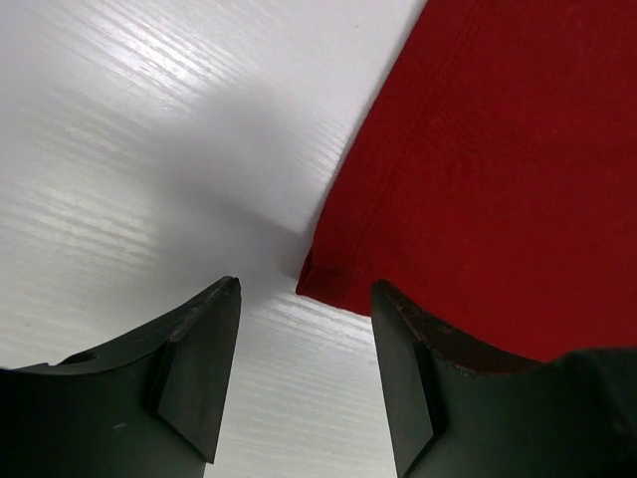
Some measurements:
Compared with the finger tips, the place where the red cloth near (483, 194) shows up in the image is higher.
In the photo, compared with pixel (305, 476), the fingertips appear higher.
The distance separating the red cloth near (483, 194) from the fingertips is 8.9 cm.
